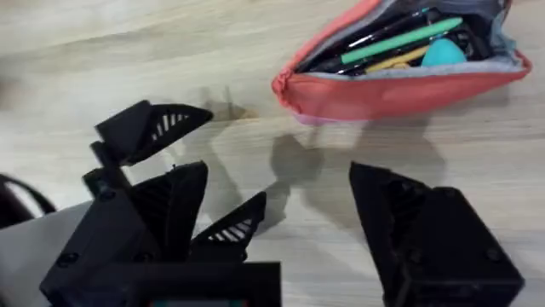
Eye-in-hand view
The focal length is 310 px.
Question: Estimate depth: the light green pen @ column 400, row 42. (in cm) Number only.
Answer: 30.3

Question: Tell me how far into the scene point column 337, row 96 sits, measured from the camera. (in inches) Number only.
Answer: 11.3

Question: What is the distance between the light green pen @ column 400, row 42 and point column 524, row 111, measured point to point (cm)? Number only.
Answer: 14.7

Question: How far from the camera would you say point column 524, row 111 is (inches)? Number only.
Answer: 12.4

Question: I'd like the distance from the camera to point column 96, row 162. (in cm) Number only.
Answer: 47.4

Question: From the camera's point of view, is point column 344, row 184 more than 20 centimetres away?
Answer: Yes

